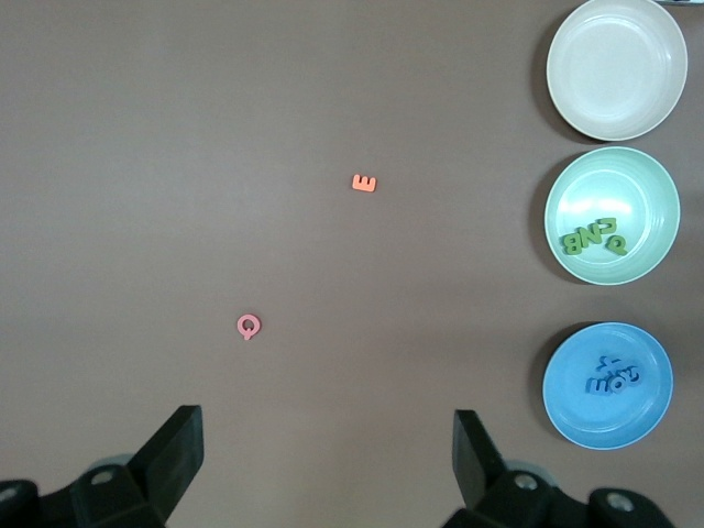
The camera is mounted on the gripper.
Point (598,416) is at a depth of 65.9 cm.
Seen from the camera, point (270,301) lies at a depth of 63.3 cm.
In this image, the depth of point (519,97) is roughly 61.3 cm.
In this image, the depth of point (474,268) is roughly 63.6 cm.
